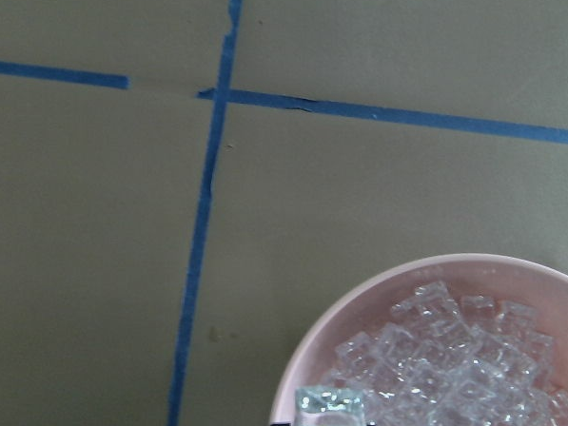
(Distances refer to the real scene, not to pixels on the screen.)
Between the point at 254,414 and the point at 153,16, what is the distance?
0.307 meters

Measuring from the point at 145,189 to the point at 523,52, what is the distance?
0.295m

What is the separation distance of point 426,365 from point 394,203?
111 mm

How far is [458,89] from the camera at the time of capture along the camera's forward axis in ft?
1.045

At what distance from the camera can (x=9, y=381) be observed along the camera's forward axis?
33.0 centimetres

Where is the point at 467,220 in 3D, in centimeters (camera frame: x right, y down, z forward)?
(13.0, 0.5, 31.2)

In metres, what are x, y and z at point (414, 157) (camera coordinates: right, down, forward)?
(0.094, -0.040, 0.317)

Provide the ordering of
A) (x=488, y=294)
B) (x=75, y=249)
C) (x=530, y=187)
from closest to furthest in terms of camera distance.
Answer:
(x=488, y=294) → (x=530, y=187) → (x=75, y=249)

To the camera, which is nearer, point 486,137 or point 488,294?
point 488,294

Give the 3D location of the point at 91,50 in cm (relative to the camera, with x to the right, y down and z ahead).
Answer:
(-14.9, -12.6, 34.2)

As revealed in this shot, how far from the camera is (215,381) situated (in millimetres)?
318

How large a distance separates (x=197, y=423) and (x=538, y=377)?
229 mm

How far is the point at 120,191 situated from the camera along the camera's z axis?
332 mm

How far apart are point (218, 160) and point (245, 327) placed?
0.125 meters

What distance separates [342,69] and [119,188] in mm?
189

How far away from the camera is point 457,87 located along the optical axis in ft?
1.045

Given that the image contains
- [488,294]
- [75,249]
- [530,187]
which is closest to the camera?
[488,294]

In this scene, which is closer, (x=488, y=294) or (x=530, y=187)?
(x=488, y=294)

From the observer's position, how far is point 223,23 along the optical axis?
0.335 m

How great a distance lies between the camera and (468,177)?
31.4cm

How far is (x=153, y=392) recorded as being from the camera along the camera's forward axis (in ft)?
1.055

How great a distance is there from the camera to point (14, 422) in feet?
1.076

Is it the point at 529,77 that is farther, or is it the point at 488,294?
the point at 529,77
